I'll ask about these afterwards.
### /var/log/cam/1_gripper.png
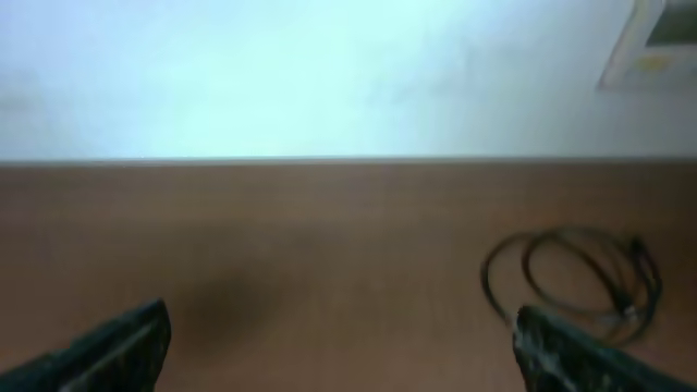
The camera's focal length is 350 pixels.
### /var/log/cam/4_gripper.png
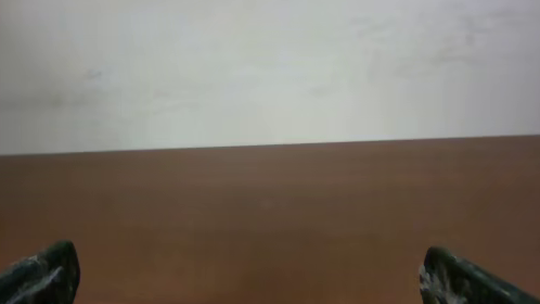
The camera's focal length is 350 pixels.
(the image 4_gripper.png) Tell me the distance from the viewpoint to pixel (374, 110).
The depth is 602 millimeters.
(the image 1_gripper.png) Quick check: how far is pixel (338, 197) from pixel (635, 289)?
approx 402 millimeters
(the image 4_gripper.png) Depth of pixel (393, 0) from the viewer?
Close to 523 millimeters.
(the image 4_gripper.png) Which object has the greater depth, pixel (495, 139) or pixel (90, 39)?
Pixel (90, 39), it's more distant.
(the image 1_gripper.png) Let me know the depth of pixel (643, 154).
583 millimeters or so.
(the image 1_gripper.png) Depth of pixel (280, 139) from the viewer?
Looks like 611 millimeters.
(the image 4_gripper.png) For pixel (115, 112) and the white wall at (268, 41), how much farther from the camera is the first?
135 millimeters more distance.
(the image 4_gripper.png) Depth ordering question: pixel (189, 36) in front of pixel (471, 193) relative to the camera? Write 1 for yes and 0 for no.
0
